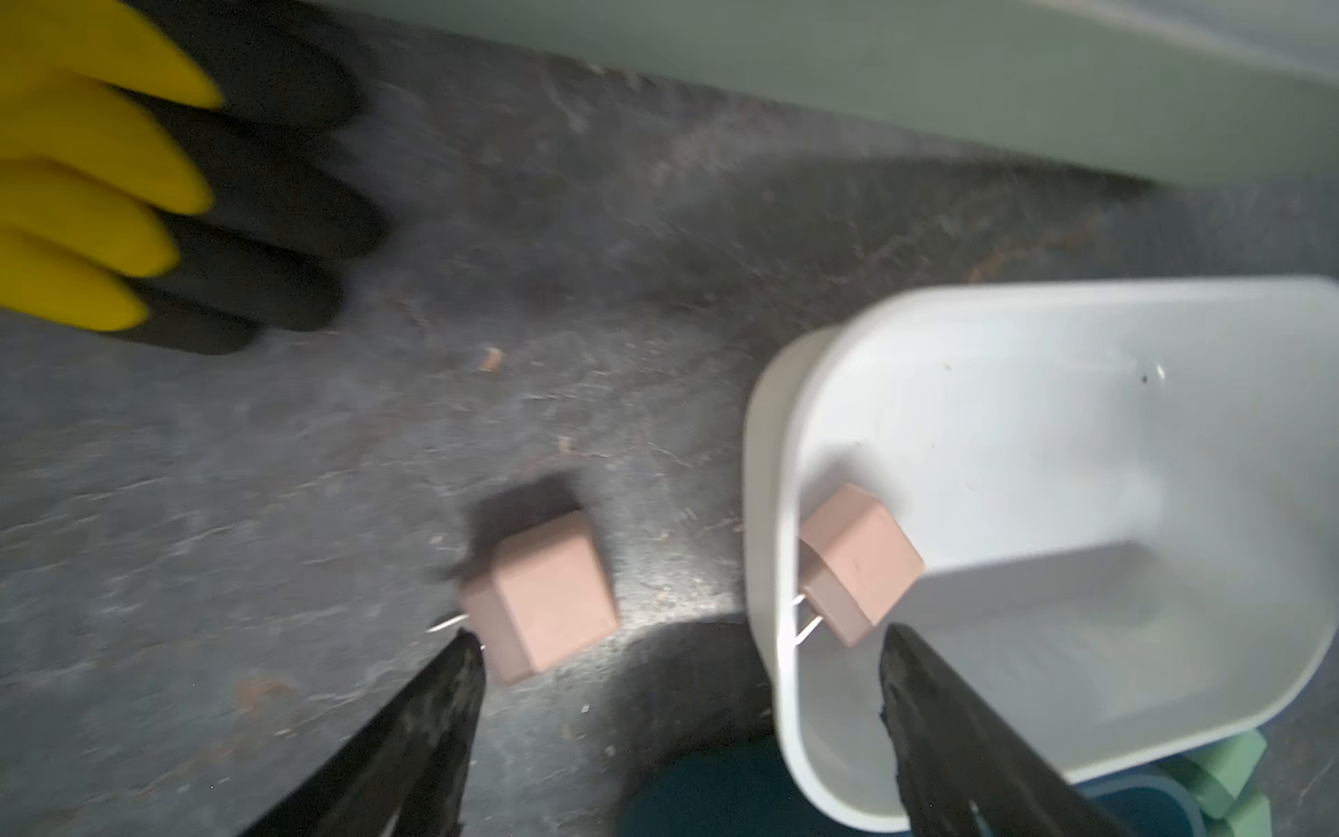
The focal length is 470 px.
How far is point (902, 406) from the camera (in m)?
0.202
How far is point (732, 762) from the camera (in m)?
0.199
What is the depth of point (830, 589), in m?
0.178
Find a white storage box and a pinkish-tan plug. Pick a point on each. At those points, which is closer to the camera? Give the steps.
White storage box: pixel (1090, 437), depth ≈ 22.6 cm
Pinkish-tan plug: pixel (862, 565), depth ≈ 18.0 cm
Depths: 18.0 < 22.6
Answer: pinkish-tan plug
